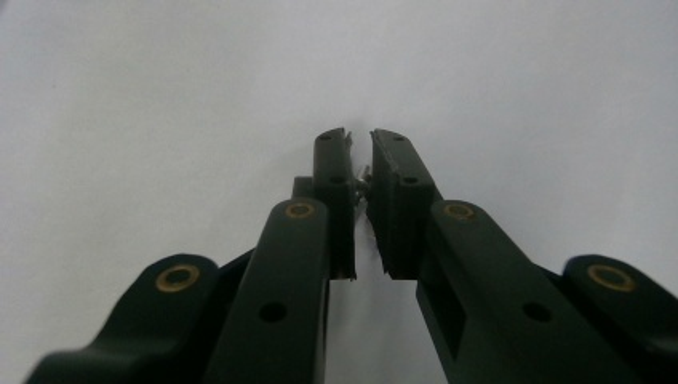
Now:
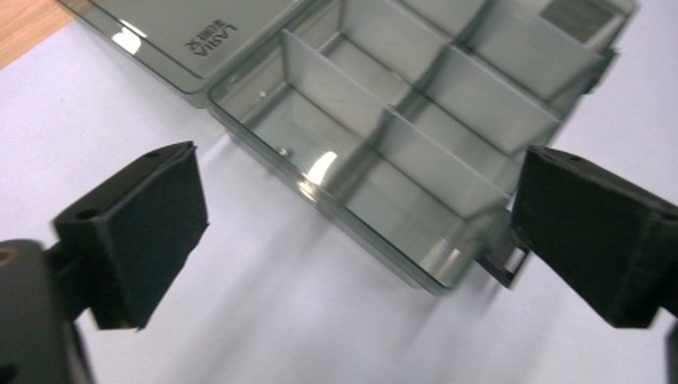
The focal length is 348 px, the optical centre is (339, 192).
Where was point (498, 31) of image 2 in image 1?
out of view
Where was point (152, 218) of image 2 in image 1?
on the gripper
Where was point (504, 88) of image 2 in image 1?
out of view
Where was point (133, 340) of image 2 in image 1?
out of view
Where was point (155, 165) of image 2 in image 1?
on the gripper
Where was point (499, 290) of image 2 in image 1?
out of view
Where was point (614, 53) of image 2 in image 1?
out of view
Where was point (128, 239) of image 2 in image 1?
on the gripper
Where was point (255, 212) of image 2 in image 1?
out of view
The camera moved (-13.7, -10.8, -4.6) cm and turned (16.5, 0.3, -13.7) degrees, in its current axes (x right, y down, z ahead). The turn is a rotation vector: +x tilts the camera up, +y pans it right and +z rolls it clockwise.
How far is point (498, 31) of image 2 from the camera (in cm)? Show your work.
Match in image 1: out of view, so can't triangulate
Depth by eye ≈ 19.9 cm
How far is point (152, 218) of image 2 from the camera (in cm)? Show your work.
Match in image 1: it moves with the camera, so can't triangulate
Depth by eye ≈ 7.1 cm
